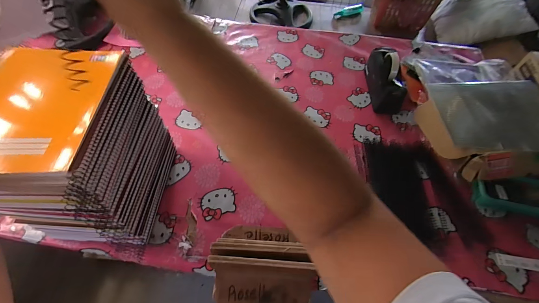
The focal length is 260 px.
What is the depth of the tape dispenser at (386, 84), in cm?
80.0
